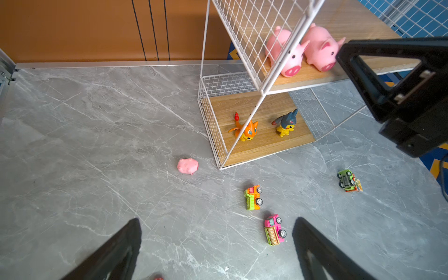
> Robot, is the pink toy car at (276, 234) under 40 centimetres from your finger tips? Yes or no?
yes
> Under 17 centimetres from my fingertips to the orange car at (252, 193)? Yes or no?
no
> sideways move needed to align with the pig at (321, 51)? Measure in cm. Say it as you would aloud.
right: eleven centimetres
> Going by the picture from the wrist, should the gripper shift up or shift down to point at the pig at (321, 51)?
up
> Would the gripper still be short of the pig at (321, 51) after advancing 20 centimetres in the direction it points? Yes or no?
no
